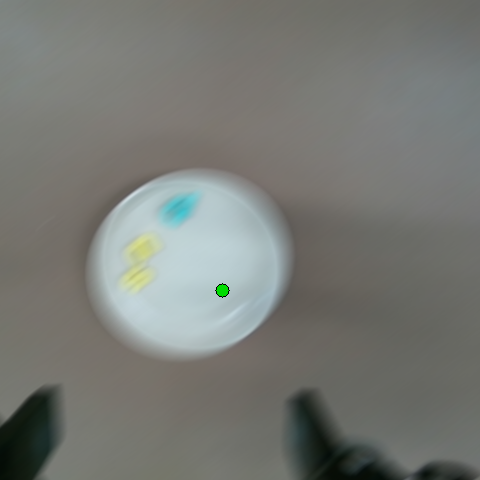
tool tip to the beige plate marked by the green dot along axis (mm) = 290
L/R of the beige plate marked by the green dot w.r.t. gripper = right
